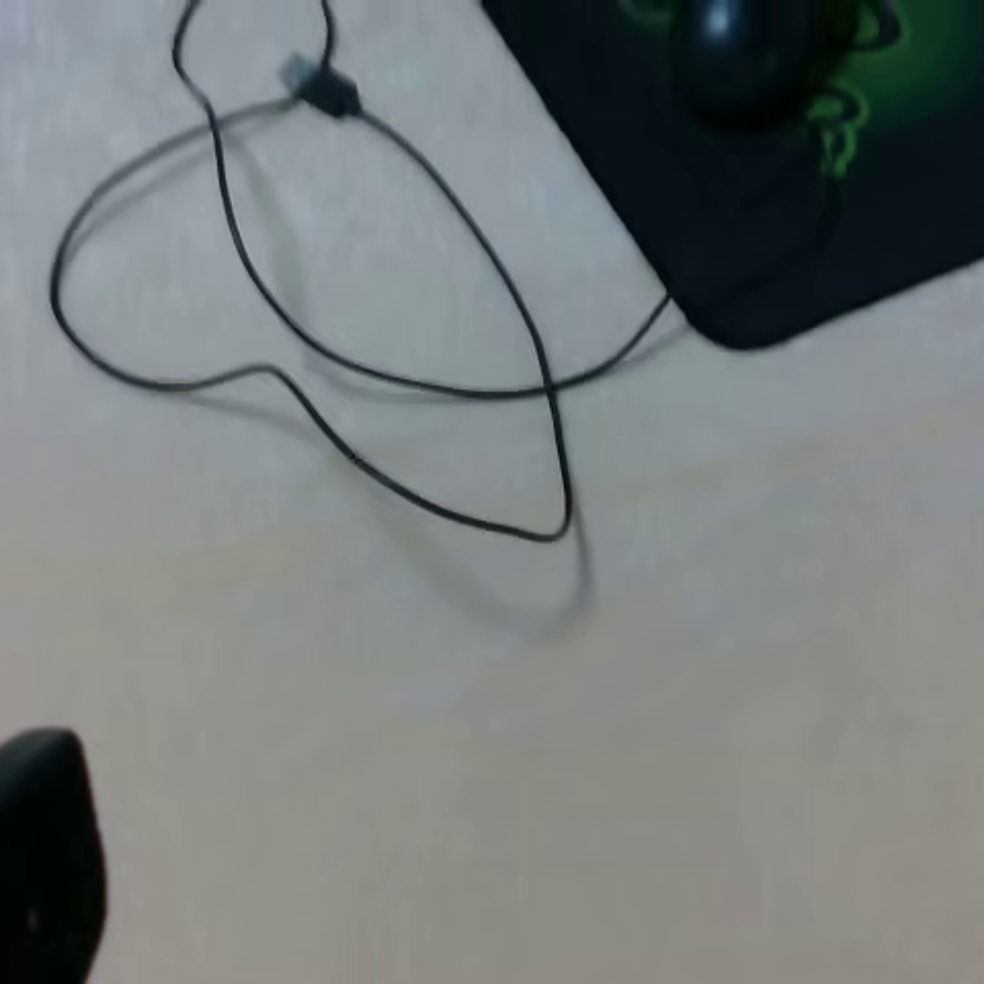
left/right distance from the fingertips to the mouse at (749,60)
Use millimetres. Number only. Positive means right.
67
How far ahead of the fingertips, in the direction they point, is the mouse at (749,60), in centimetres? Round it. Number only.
38
